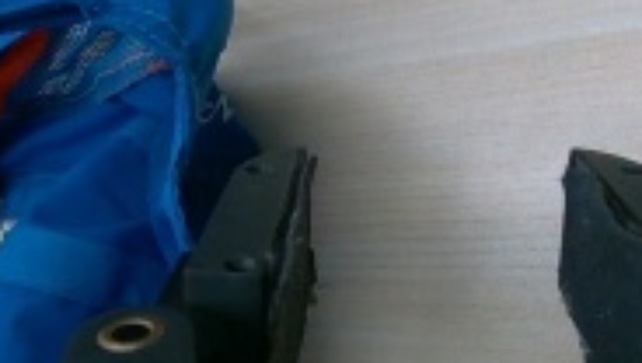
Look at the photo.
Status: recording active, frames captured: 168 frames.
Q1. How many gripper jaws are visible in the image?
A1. Two jaws.

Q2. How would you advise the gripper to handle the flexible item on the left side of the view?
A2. It should pinch a fold of the item gently and lift it slowly to avoid tearing or snagging it.

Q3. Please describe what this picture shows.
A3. The picture shows a crumpled blue item with some printed markings beside the dark jaws of a gripper, above a pale surface with a wood-like grain.

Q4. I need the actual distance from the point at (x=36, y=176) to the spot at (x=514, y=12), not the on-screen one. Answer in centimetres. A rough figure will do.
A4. 10 centimetres

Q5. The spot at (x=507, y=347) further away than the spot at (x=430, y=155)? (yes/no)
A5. No

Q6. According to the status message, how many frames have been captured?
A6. The status message reports that 168 frames have been captured.

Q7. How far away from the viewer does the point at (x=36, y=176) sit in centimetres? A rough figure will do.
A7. 14 centimetres

